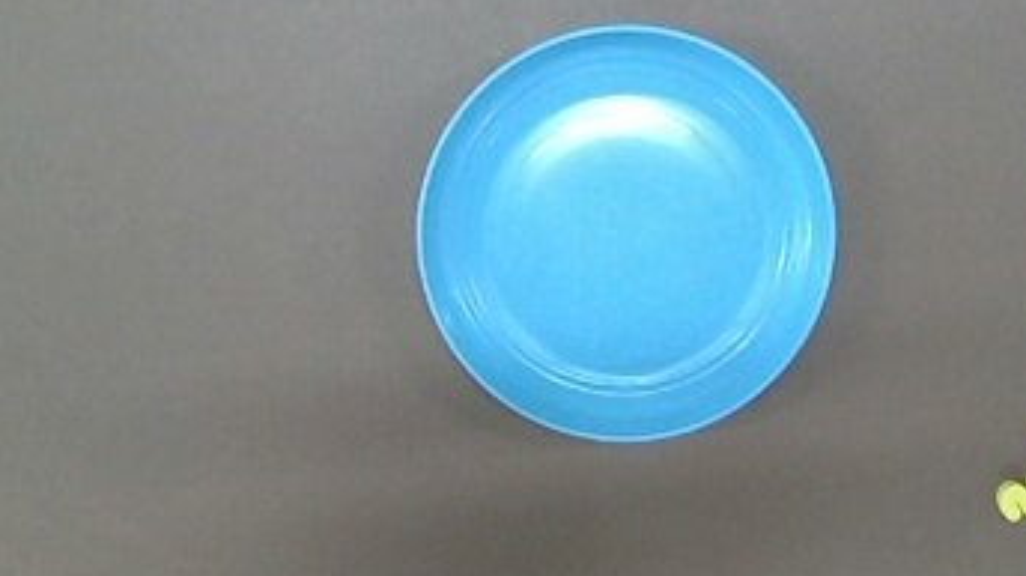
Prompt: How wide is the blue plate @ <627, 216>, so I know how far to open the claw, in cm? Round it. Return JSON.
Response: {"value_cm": 20}

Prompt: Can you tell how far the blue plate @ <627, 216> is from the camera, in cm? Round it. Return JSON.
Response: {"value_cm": 56}

